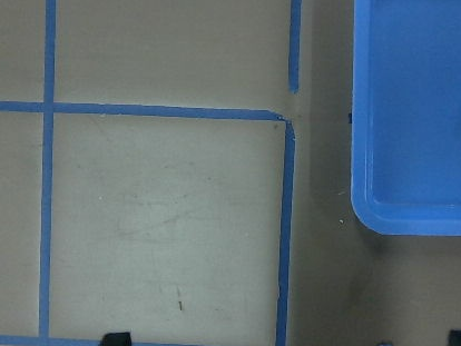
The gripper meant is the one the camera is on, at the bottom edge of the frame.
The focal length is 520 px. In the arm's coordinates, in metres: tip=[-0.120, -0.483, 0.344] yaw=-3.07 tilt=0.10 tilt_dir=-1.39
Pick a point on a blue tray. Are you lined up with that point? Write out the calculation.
Blue tray: at (455, 17)
Going straight down, the gripper lands at: (272, 206)
Error right in the image ≈ 0.181 m
Error up in the image ≈ 0.179 m
Image right, in the arm's axes = (cos(yaw), sin(yaw)) = (cos(-3.07), sin(-3.07)) = (-0.997, -0.072)
Image up, in the arm's axes = (-sin(yaw), cos(yaw)) = (0.072, -0.997)
Move = error right * image right + error up * image up = 0.181 * (-0.997, -0.072) + 0.179 * (0.072, -0.997) = (-0.168, -0.191) m
Target = tip + move = (-0.120, -0.483) + (-0.168, -0.191) = (-0.288, -0.674) m
Length of the move = sqrt((-0.168)^2 + (-0.191)^2) = 0.254 m
Lined up (within 0.02 m)? 0.254 >= 0.02, so no
